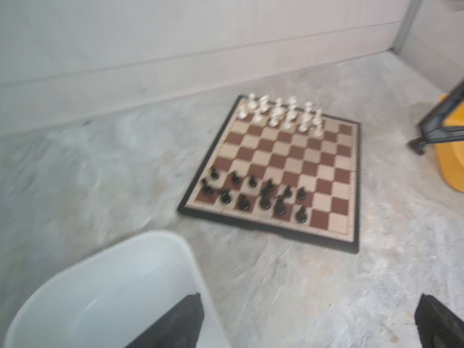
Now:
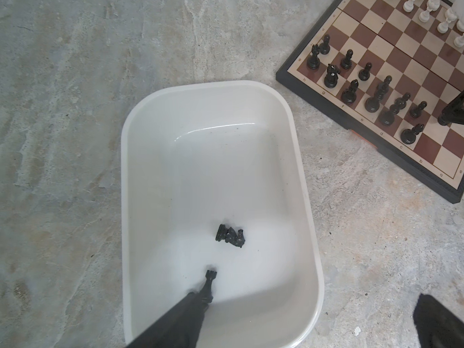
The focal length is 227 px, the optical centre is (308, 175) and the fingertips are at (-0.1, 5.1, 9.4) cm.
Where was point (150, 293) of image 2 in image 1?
out of view
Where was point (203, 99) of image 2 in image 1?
[99, 269]
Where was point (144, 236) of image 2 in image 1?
out of view
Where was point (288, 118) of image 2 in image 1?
[184, 253]
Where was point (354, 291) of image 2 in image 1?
out of view
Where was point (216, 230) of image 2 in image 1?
out of view
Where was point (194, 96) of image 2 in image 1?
[89, 269]
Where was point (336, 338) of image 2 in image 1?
out of view
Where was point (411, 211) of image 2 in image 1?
[326, 277]
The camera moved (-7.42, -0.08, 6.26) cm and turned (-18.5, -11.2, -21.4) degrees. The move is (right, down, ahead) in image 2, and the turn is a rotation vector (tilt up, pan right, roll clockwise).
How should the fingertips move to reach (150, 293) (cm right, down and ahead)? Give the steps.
Match in image 1: out of view, so can't triangulate
Estimated depth: about 20.4 cm
Right of the camera: about -14.2 cm
Down from the camera: about 9.8 cm
Offset = (right, down, depth) - fingertips = (-14.2, 9.8, 20.4) - (-0.1, 5.1, 9.4) = (-14.1, 4.7, 11.0) cm
Would closing now pinch that exact spot? no
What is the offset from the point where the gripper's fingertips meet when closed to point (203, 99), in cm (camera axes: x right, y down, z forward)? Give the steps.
Match in image 1: (99, 269)
Lens distortion: small
Corrected for the turn = (99, 269) rotated by (18.5, 11.2, 21.4) degrees = (169, 125)
Disparity in x = 169 - 203 = -34 px
Pixels from centre = 169 - 308 = -139 px
Depth = (focal length * move right - pixels from centre * move ahead) / disparity = (227 * (-7.42) - (-139) * 6.26) / (-34) = (-1684.34 - (-870.14)) / (-34) = -814.2 / (-34) = 23.9 cm
Right of the camera: about -11.0 cm
Down from the camera: about -7.5 cm
Offset = (right, down, depth) - fingertips = (-11.0, -7.5, 23.9) - (-0.1, 5.1, 9.4) = (-10.9, -12.6, 14.5) cm
Would closing now pinch that exact spot? no
